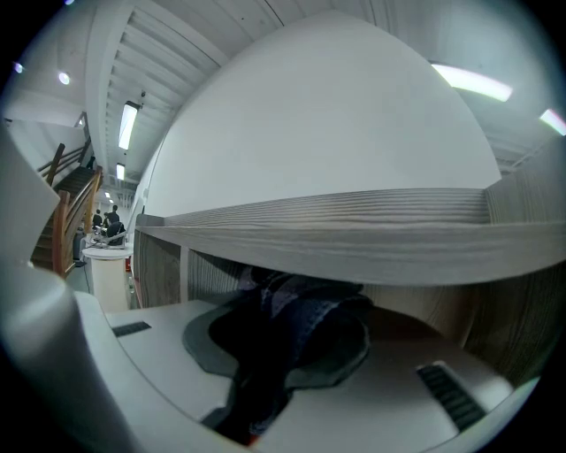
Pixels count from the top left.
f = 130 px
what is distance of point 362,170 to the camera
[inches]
5.9
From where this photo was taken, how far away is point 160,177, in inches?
29.1
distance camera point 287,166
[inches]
8.2
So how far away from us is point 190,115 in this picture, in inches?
26.7
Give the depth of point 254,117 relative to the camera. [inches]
11.2
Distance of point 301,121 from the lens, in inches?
8.3
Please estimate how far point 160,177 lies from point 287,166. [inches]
41.2
